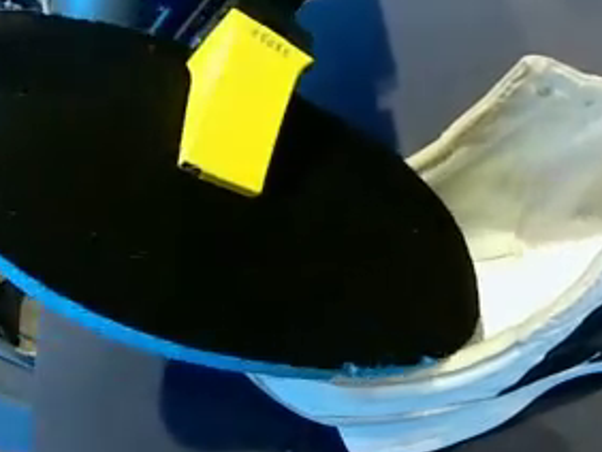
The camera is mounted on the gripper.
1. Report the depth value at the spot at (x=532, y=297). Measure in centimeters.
approximately 16.2 cm
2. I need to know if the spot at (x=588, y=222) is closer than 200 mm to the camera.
yes
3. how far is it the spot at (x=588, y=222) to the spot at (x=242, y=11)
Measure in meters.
approximately 0.151 m
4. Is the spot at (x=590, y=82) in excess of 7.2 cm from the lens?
yes
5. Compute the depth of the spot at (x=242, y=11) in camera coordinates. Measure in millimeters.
approximately 101 mm
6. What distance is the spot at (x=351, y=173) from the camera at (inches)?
approximately 4.3 in
